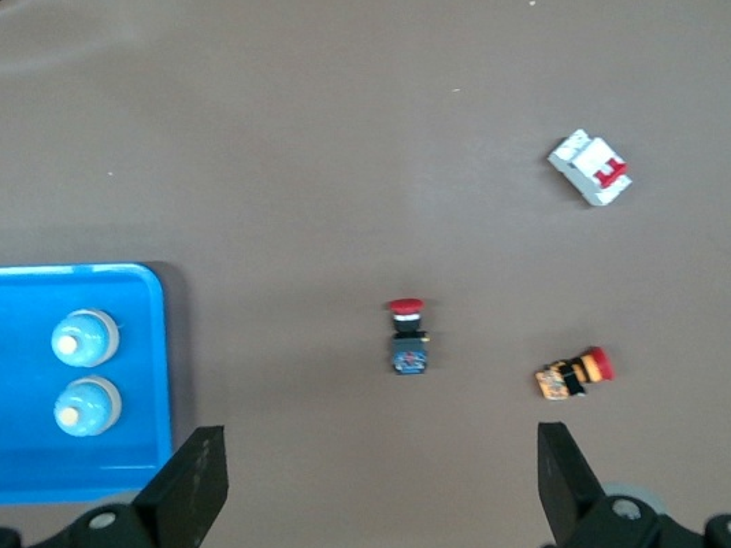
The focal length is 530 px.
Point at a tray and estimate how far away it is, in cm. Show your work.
Location: (28, 461)
Opposite edges: (66, 265), (74, 500)
Size in the image = √((74 - 66)² + (500 - 265)²) = 235 px
Real size ≈ 26.6 cm
Depth = focal length × real size / size in the image = 530 × 26.6 / 235 = 60.0 cm
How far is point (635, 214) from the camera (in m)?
0.587
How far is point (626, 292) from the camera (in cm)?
59.0
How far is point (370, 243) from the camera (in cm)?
59.6
